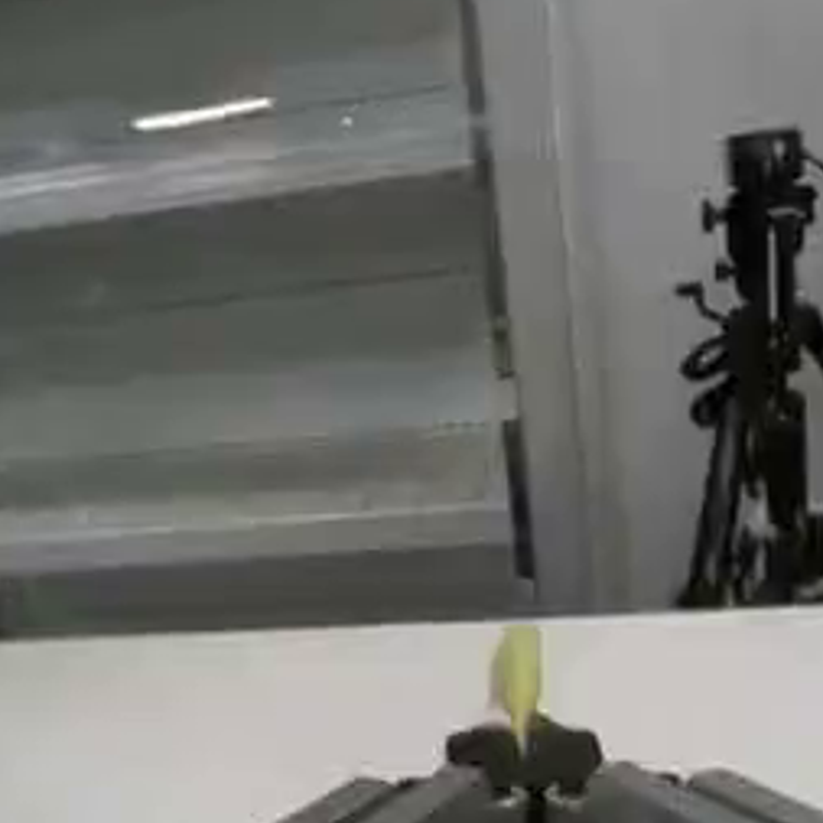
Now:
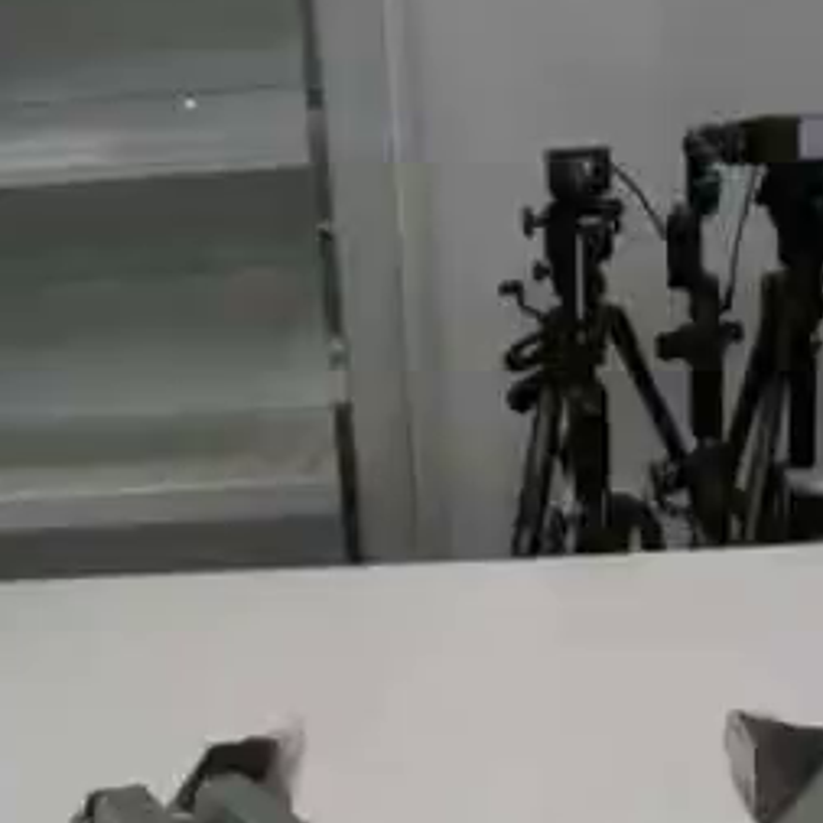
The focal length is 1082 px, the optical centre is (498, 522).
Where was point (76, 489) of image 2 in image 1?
[239, 518]
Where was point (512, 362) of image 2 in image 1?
[691, 370]
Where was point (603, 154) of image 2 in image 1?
[793, 137]
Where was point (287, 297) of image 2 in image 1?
[453, 309]
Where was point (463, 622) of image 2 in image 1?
[667, 694]
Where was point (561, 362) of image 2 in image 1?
[748, 370]
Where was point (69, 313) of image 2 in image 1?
[233, 335]
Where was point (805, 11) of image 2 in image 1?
out of view
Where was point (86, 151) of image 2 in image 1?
[242, 167]
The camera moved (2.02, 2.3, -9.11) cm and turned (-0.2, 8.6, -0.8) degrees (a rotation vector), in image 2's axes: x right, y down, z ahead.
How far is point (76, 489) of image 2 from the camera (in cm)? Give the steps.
Same point in image 1: (239, 518)
Lens distortion: small
With the camera's turn undone = (239, 518) rotated by (0.2, -8.6, 0.8) degrees = (60, 509)
Shift in y = 509 - 489 = 20 px
Pixels from centre = 509 - 522 = -13 px
Depth = (focal length · move down - pixels from centre · move ahead) / shift = (1082 · 2.3 - (-13) · (-9.11)) / 20 = (2488.6 - 118.43) / 20 = 2370.17 / 20 = 118.5 cm
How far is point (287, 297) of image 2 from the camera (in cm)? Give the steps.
Same point in image 1: (453, 309)
Lens distortion: small
With the camera's turn undone = (453, 309) rotated by (0.2, -8.6, 0.8) degrees = (291, 300)
Shift in x = 291 - 287 = 4 px, too small to triangulate
Depth by eye ≈ 147.2 cm
